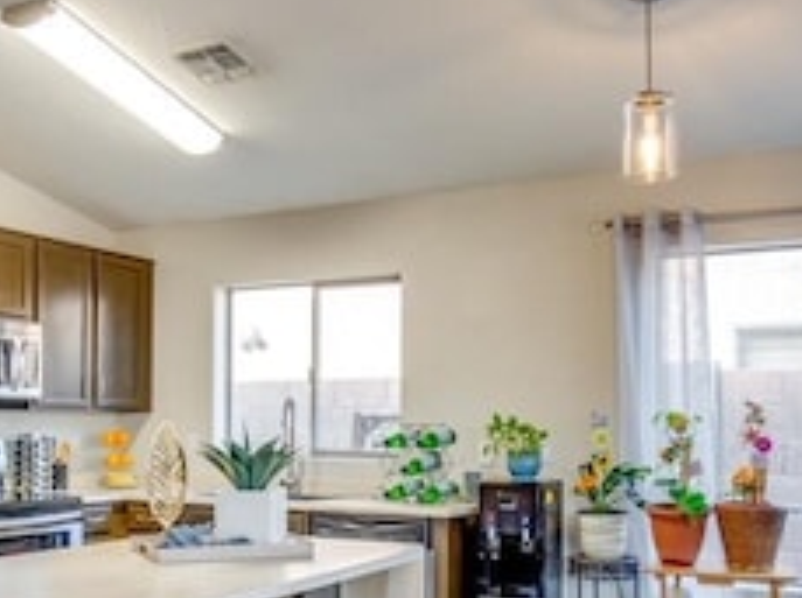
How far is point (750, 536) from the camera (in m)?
4.012
